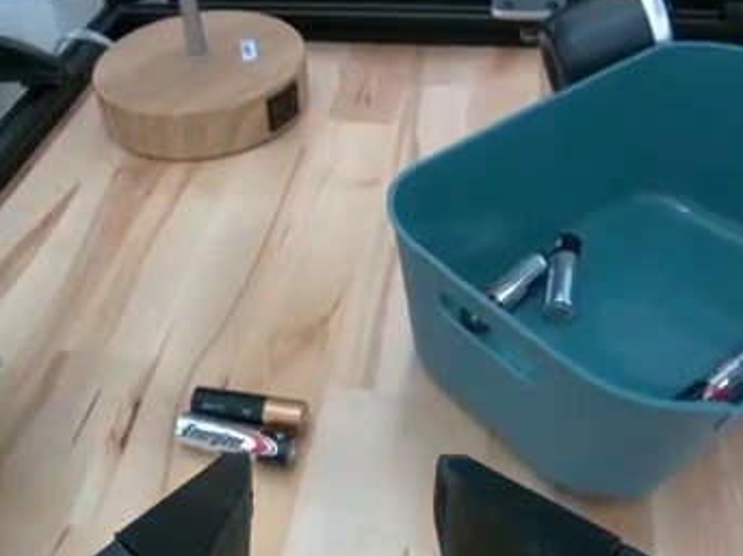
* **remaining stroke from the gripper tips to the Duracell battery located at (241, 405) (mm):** 170
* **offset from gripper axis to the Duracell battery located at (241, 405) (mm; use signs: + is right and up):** (-28, -59)
